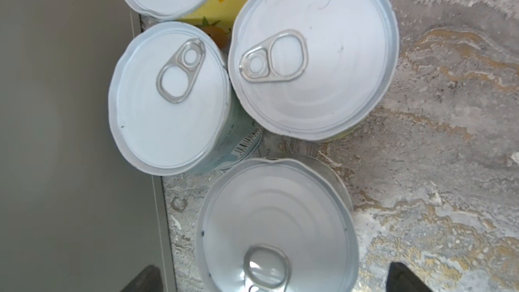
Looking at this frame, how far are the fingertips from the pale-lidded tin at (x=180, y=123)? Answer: The gap is 8.0cm.
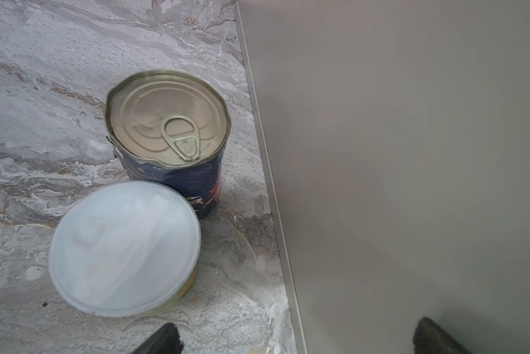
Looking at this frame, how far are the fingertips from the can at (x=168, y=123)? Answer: The gap is 14.1cm.
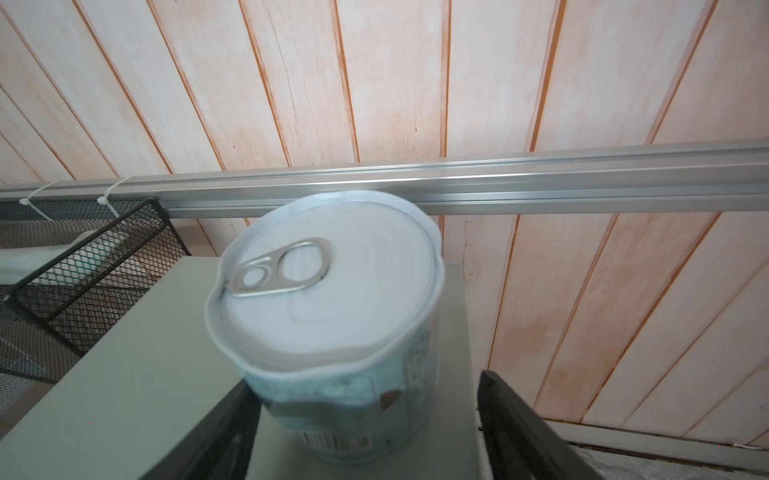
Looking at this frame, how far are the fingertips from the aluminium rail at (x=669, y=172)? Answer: The gap is 21.1cm.
